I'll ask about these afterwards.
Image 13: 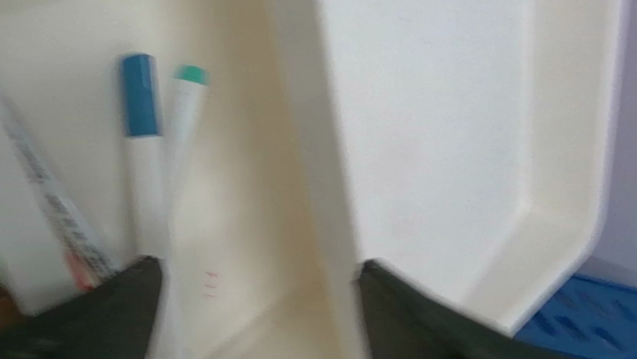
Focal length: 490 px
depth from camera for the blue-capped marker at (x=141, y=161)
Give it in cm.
18.3cm
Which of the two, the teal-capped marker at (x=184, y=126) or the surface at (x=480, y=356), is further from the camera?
The teal-capped marker at (x=184, y=126)
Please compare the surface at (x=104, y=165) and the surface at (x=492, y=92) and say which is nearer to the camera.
The surface at (x=104, y=165)
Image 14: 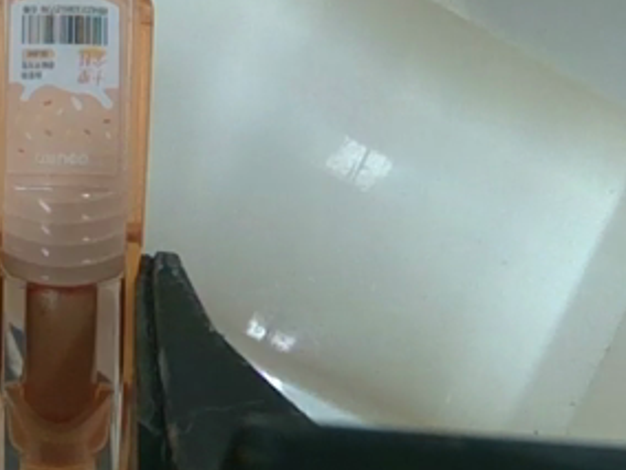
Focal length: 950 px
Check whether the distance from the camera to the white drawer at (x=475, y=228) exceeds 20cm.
Yes
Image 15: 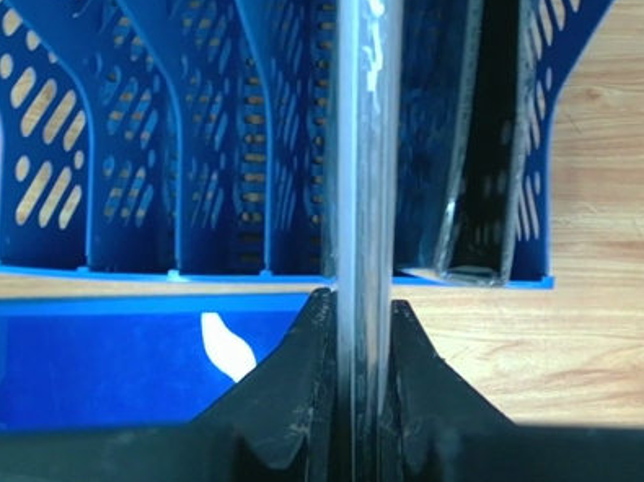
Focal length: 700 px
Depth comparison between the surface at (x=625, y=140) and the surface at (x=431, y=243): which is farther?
The surface at (x=625, y=140)
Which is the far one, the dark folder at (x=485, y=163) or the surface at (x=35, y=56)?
The surface at (x=35, y=56)
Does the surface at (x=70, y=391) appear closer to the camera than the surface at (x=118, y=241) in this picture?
No
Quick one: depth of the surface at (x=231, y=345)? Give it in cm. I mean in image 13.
25.4cm
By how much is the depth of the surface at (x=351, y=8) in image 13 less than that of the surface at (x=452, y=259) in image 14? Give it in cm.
9.0cm
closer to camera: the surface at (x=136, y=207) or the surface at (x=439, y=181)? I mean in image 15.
The surface at (x=439, y=181)
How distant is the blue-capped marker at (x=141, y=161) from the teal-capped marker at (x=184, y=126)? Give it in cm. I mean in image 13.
2.5cm
